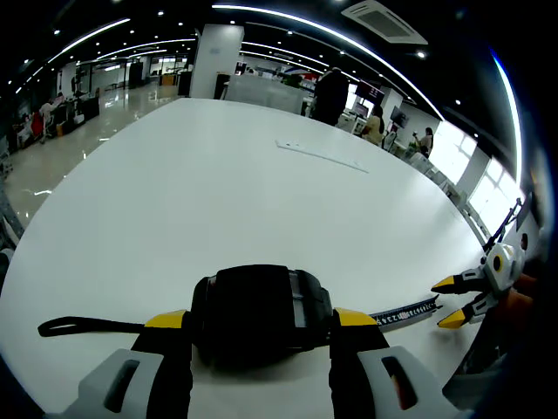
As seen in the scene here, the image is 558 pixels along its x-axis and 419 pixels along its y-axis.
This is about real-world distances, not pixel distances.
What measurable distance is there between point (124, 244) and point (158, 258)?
0.154ft

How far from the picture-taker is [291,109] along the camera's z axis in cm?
93.9

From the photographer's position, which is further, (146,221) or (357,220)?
(357,220)

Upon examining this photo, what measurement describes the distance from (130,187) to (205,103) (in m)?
0.655

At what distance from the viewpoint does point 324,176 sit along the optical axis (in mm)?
379

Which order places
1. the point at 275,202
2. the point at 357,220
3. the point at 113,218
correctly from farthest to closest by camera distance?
the point at 357,220 > the point at 275,202 > the point at 113,218

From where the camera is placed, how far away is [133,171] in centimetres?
23.6

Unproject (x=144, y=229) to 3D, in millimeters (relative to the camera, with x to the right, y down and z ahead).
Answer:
(-141, 10, 174)

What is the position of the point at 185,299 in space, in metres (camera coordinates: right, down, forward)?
(-0.073, 0.069, 0.139)

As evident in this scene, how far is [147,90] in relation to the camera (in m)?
3.282

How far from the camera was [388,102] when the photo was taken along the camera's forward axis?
4154 mm

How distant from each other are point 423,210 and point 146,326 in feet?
2.352

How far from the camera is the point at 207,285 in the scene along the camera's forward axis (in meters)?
0.086

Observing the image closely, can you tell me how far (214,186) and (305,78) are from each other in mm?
6575

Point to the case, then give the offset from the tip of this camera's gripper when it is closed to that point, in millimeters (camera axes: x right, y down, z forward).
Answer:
(261,310), offset (-7, -22, -46)

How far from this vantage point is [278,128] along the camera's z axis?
1.835ft

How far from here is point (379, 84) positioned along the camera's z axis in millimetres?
4224

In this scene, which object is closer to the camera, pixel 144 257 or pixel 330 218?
pixel 144 257
